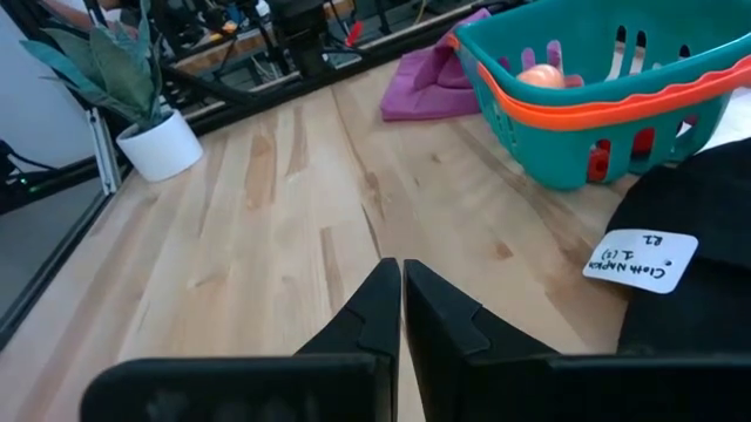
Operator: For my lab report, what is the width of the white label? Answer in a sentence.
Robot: The physical width of the white label comes out to 4.7 cm.
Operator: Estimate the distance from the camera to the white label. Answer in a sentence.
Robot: The camera is separated from the white label by 20.2 cm.
